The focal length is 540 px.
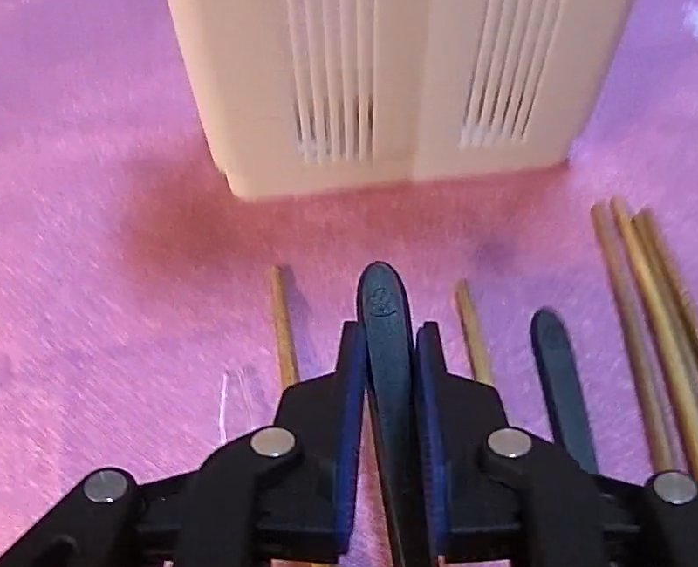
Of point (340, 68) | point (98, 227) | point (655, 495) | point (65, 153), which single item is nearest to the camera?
point (655, 495)

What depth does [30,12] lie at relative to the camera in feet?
0.903

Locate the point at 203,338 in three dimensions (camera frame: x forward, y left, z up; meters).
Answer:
(0.163, 0.045, -0.018)

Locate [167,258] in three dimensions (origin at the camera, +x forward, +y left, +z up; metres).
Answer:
(0.178, 0.062, 0.007)

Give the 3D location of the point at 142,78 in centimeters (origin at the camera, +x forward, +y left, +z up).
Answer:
(22.9, 10.0, 9.4)

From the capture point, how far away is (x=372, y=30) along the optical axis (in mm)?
129

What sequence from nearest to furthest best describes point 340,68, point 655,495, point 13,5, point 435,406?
point 655,495, point 435,406, point 340,68, point 13,5

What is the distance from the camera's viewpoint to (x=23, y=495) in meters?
0.135

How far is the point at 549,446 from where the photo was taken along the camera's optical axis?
7.9 centimetres

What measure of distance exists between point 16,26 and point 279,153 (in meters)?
0.247

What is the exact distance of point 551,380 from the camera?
15.1 cm

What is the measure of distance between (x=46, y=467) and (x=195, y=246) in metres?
0.091

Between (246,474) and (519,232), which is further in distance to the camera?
(519,232)

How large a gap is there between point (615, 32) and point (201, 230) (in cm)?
15.2

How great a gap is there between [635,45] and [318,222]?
20.2cm

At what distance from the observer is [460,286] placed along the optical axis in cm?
16.9

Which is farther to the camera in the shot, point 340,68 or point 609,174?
point 609,174

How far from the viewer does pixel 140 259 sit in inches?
6.99

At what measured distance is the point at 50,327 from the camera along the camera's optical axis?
16.4cm

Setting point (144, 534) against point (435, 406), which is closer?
point (144, 534)

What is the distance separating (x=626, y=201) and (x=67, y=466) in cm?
21.5

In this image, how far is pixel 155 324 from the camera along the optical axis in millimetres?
165

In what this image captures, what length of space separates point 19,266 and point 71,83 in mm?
108
